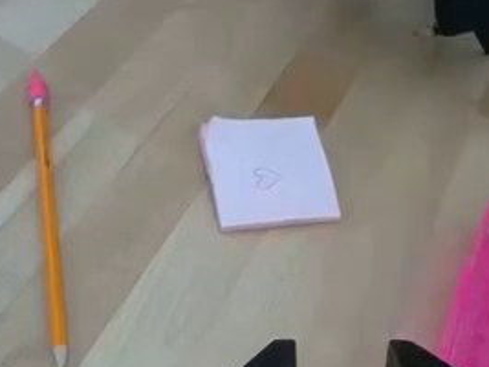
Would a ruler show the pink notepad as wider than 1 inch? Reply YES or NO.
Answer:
YES
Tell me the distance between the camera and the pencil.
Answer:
That's 14.5 inches.
